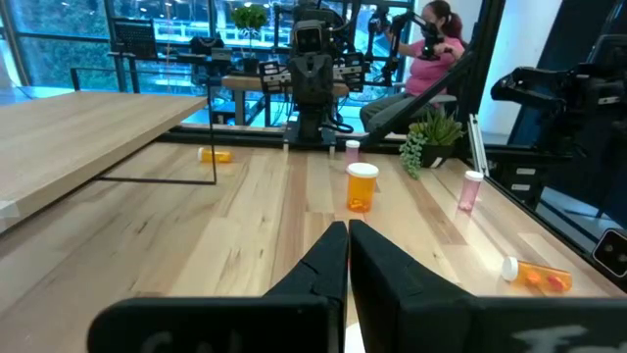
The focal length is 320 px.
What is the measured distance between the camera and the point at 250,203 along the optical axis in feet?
1.62

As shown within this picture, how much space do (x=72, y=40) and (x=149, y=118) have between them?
4766mm

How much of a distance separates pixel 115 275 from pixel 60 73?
497.7cm

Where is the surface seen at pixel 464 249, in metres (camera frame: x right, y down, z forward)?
(0.195, 0.092, 0.416)

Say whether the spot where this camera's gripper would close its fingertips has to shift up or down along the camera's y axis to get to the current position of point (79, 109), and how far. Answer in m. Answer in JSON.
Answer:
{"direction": "up", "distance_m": 0.102}

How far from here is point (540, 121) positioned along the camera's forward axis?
2.583ft

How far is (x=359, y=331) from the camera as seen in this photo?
0.28 metres

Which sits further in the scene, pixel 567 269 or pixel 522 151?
pixel 522 151

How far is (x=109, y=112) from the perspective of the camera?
0.36 meters

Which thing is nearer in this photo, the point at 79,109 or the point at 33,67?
the point at 79,109

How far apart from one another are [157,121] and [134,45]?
428.4 centimetres

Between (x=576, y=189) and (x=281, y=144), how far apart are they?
2984 millimetres

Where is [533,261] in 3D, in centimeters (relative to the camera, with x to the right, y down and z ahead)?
(27.6, 10.4, 40.0)

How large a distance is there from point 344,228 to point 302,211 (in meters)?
0.39

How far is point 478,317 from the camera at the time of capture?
0.115 feet

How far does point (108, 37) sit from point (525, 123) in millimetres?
4821

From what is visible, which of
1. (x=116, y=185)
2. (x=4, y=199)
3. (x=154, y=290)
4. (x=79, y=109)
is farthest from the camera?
(x=116, y=185)

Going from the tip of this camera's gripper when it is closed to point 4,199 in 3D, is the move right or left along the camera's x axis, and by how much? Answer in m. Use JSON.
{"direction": "left", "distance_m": 0.179}

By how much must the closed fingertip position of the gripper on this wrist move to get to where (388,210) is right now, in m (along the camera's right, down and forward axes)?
(0.104, 0.030, 0.395)

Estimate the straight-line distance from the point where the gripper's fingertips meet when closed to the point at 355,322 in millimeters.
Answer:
219

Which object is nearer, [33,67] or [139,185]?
[139,185]

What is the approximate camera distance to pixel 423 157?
2.193ft

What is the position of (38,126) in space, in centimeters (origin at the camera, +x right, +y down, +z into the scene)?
(-26.1, -4.9, 29.4)

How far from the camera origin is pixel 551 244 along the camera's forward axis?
439 millimetres

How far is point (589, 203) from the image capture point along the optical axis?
2.54 metres

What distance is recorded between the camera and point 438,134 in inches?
25.37

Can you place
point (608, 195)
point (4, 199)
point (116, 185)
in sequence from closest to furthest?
point (4, 199), point (116, 185), point (608, 195)
